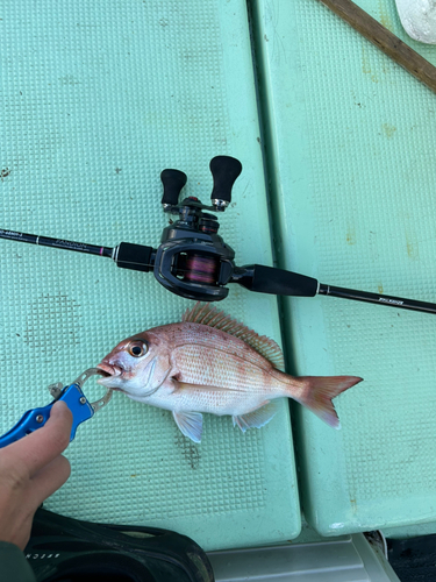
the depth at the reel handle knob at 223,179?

Approximately 0.431 metres.

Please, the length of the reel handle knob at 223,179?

Approximately 0.040 metres.

